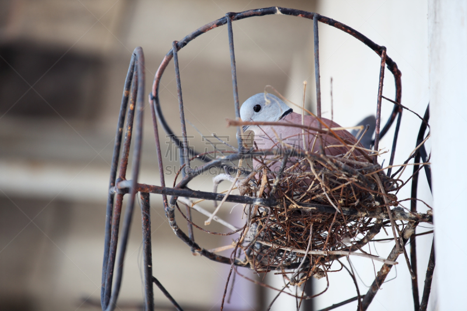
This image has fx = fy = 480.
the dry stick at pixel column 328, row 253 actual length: 12.6 centimetres.
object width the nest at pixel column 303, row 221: 14.9 centimetres.
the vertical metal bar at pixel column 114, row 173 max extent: 24.2 centimetres.
